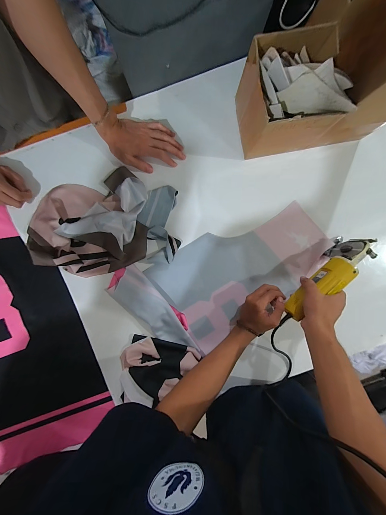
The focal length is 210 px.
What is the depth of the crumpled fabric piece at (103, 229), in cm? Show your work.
Opposite edges: (27, 232), (175, 205)
True size ≈ 36.5 cm
Size in pixels = √((175 − 27)² + (232 − 205)²) = 150 px
Distance = focal length × true size / size in pixels = 210 × 36.5 / 150 = 51.1 cm
